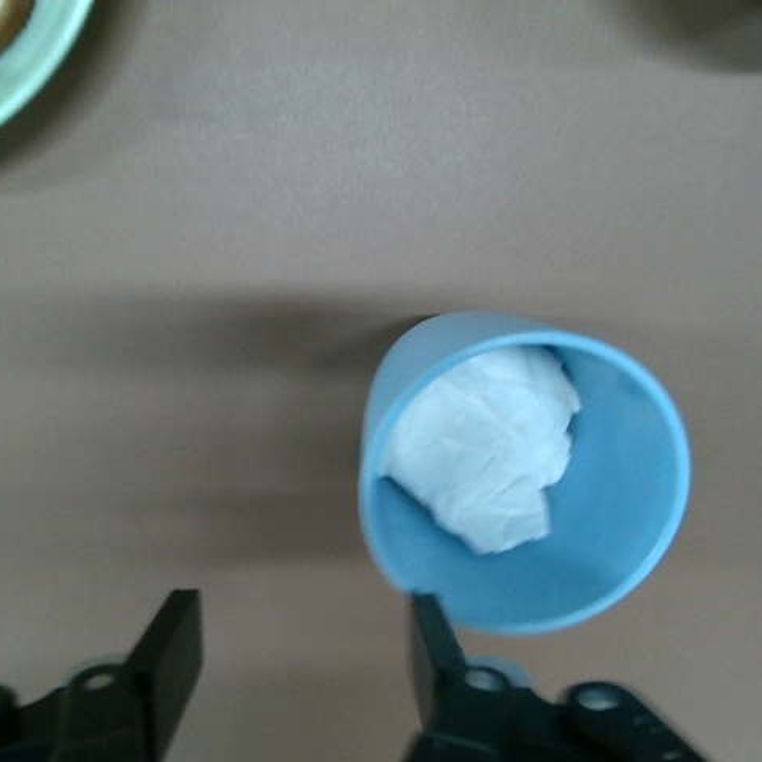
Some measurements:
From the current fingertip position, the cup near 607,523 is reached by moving 7.7 cm to the right, 2.8 cm up and 0.6 cm back.
